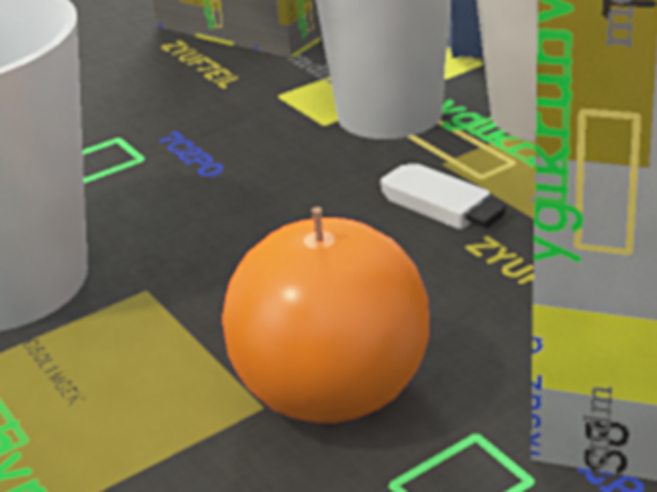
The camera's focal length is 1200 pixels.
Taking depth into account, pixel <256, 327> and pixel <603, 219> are 102 millimeters apart.
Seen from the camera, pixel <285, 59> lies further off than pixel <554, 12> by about 315 millimeters.
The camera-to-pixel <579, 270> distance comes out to 305 millimeters.
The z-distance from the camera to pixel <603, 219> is 294 millimeters.
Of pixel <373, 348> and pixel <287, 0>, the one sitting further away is pixel <287, 0>.
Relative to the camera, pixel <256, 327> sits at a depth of 338 millimeters.
